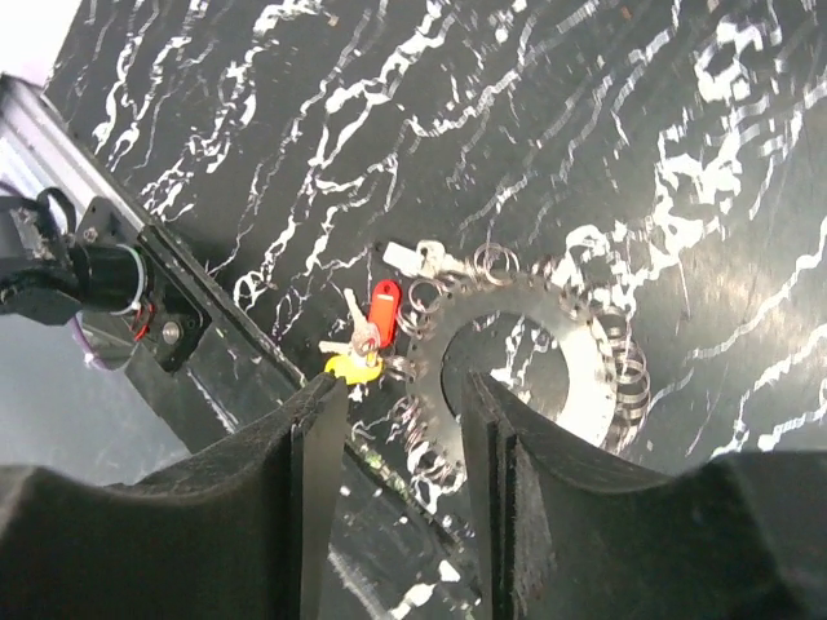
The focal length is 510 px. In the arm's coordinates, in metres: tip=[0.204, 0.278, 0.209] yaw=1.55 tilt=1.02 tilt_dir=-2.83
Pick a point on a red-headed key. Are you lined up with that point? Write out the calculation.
Red-headed key: at (385, 300)
Spot straight below the gripper: (534, 356)
Error right in the image ≈ -0.104 m
Error up in the image ≈ 0.039 m
Image right, in the arm's axes = (cos(yaw), sin(yaw)) = (cos(1.55), sin(1.55)) = (0.021, 1.000)
Image up, in the arm's axes = (-sin(yaw), cos(yaw)) = (-1.000, 0.021)
Move = error right · image right + error up · image up = -0.104 · (0.021, 1.000) + 0.039 · (-1.000, 0.021) = (-0.041, -0.103) m
Goal = tip + move = (0.204, 0.278) + (-0.041, -0.103) = (0.163, 0.175) m
Length of the move = √((-0.041)² + (-0.103)²) = 0.111 m
Lined up (within 0.02 m)? 0.111 ≥ 0.02, so no
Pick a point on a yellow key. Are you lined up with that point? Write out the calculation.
Yellow key: at (343, 362)
Spot straight below the gripper: (534, 356)
Error right in the image ≈ -0.141 m
Error up in the image ≈ -0.006 m
Image right, in the arm's axes = (cos(yaw), sin(yaw)) = (cos(1.55), sin(1.55)) = (0.021, 1.000)
Image up, in the arm's axes = (-sin(yaw), cos(yaw)) = (-1.000, 0.021)
Move = error right · image right + error up · image up = -0.141 · (0.021, 1.000) + (-0.006) · (-1.000, 0.021) = (0.003, -0.141) m
Goal = tip + move = (0.204, 0.278) + (0.003, -0.141) = (0.207, 0.137) m
Length of the move = √(0.003² + (-0.141)²) = 0.141 m
Lined up (within 0.02 m)? 0.141 ≥ 0.02, so no
